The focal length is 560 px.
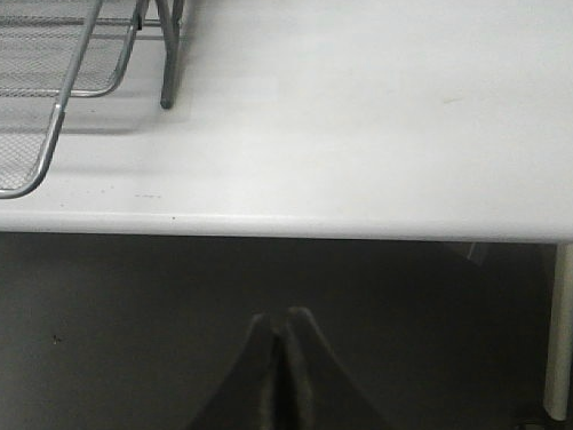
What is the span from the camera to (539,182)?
1.444ft

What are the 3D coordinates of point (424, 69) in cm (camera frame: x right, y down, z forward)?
(12.4, -13.1, 50.6)

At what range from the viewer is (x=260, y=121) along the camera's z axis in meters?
0.480

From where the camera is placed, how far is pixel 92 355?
1.163 metres

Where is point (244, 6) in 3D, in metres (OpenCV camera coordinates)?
(-0.042, -0.207, 0.556)

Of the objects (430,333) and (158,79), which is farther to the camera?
(430,333)

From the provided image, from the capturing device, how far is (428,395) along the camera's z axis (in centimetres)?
108.5

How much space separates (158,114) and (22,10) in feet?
0.653

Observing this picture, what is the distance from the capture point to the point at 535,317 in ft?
3.708

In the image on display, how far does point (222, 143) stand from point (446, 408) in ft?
2.672

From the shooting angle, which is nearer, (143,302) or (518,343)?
(518,343)

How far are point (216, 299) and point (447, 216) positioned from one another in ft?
2.736

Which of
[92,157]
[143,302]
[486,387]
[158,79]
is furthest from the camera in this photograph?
[143,302]

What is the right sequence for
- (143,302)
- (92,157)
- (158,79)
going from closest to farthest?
(92,157)
(158,79)
(143,302)

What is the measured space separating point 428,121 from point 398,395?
75.3 centimetres

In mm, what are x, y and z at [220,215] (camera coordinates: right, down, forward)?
(-51, 0, 433)

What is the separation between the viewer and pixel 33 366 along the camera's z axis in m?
1.159

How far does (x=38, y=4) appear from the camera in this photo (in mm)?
556

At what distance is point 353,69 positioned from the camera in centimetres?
50.9

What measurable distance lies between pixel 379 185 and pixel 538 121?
0.148m

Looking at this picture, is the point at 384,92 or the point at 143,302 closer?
the point at 384,92

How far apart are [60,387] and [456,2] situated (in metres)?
1.015

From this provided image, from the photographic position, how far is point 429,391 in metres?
1.088
